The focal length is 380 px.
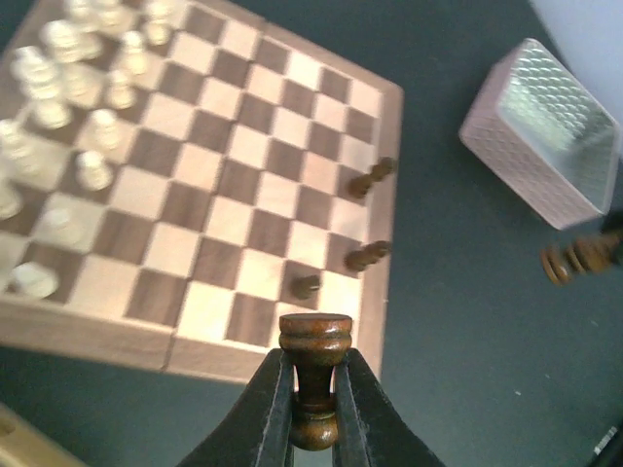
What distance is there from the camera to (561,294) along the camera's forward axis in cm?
41.7

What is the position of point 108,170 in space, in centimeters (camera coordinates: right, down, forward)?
(-12.8, -4.1, 23.7)

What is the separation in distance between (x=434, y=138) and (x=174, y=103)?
10.53 inches

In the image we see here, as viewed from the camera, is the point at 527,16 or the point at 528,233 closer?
the point at 528,233

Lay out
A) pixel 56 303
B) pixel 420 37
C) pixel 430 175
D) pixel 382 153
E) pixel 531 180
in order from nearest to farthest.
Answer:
pixel 56 303 < pixel 382 153 < pixel 430 175 < pixel 531 180 < pixel 420 37

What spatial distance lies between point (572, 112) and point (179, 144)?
512 mm

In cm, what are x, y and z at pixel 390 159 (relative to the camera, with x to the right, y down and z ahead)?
(5.5, -5.5, 27.4)

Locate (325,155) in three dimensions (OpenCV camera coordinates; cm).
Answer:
(1.0, -6.5, 31.0)

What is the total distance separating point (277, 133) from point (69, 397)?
0.721ft

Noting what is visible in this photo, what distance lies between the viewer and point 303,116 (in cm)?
31.3

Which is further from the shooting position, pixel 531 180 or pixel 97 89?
pixel 531 180

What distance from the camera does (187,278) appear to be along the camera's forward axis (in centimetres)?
23.6

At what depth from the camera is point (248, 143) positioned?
0.28 meters

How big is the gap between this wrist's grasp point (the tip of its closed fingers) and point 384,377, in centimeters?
22.4

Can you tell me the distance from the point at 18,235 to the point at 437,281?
1.027 feet

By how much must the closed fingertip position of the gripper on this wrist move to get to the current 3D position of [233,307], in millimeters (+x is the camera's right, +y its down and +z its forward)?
(-51, 13, 147)

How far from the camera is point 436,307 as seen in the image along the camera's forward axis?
340 millimetres

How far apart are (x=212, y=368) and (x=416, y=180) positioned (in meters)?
0.26

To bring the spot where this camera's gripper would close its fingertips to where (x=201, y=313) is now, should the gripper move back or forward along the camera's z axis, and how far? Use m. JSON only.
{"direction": "forward", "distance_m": 0.138}

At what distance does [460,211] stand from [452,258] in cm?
5.6

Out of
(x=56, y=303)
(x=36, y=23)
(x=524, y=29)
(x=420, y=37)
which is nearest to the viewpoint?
(x=56, y=303)

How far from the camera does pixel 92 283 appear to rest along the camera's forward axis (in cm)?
21.5

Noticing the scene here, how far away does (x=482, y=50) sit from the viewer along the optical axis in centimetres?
50.4

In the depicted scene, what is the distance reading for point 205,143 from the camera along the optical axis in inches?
10.59

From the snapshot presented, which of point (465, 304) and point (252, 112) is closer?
point (252, 112)

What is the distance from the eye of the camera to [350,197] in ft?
1.01

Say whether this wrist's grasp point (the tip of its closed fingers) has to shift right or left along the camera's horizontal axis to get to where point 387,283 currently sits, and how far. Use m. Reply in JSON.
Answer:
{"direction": "right", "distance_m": 0.063}
